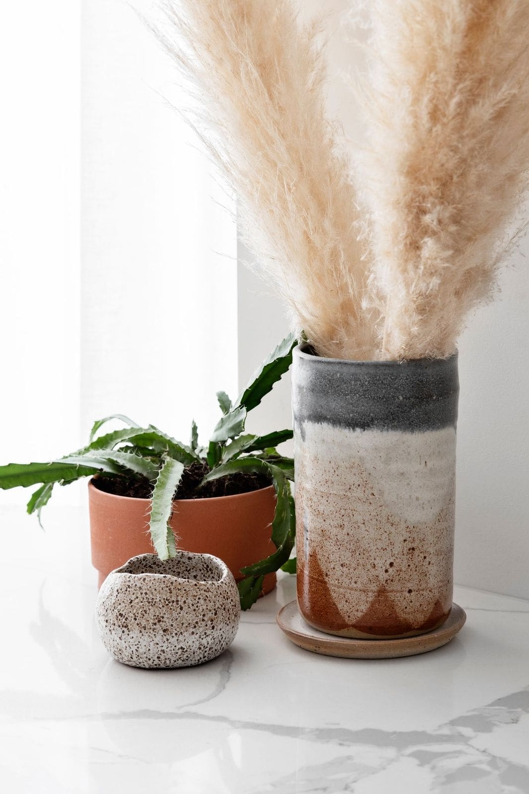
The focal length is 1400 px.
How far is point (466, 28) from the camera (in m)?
0.94
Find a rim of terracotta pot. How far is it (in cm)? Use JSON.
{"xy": [178, 499], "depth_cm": 119.6}
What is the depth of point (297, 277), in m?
1.09
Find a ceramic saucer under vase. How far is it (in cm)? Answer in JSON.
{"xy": [365, 645], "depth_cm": 110.8}
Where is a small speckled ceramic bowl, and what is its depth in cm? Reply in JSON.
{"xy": [168, 610], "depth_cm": 107.1}
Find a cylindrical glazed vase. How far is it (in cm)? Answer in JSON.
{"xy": [375, 493], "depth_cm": 108.3}
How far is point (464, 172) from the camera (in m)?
0.98
